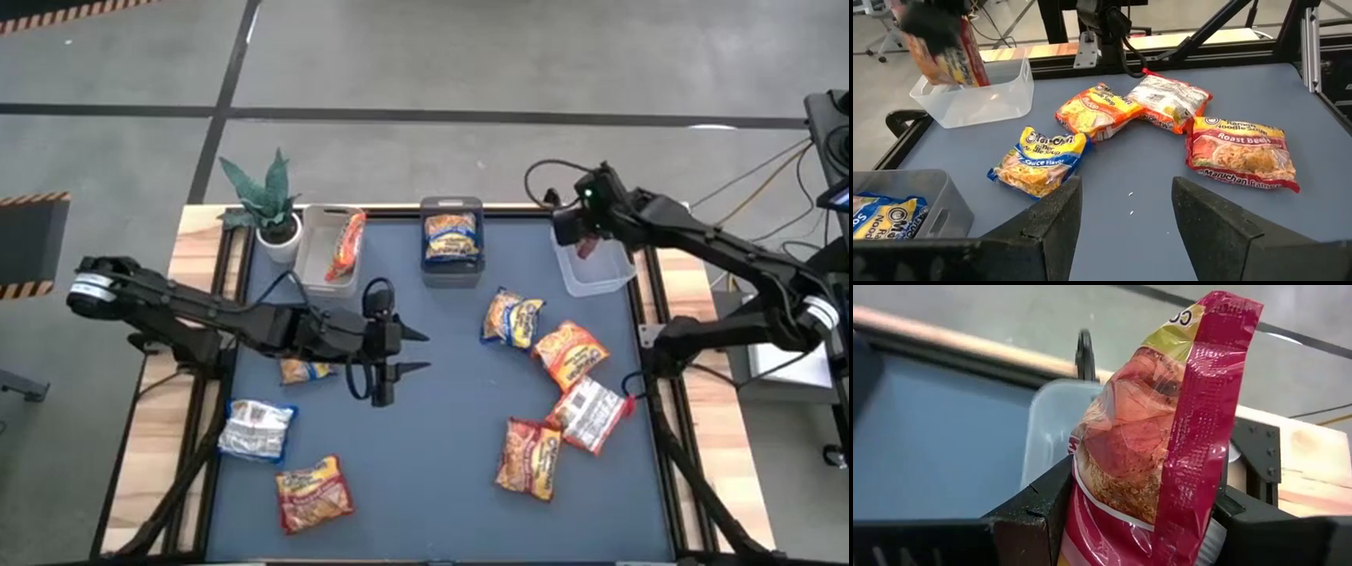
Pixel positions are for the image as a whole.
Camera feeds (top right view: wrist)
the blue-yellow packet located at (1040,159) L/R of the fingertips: left
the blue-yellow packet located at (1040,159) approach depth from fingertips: 22.3 cm
